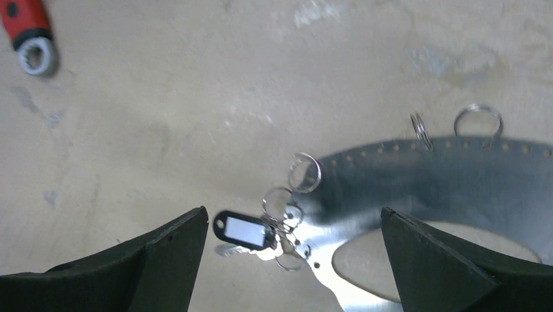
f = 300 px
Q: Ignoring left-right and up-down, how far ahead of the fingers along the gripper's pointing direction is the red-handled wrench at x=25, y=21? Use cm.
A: 17.0 centimeters from the fingertips.
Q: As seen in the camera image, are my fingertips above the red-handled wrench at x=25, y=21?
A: No.
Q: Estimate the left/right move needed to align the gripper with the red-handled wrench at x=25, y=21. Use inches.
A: It comes to 8.9 inches left.
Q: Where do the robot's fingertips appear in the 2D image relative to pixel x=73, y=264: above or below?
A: The robot's fingertips appear above pixel x=73, y=264 in the 2D image.
